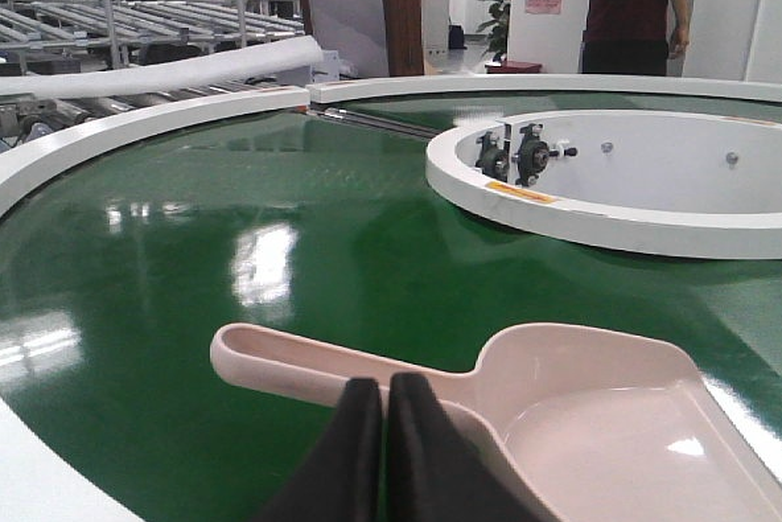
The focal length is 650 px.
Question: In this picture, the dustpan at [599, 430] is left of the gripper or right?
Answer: right

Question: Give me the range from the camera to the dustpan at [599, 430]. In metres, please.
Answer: 0.379

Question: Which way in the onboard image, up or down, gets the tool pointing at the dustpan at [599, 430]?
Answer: down

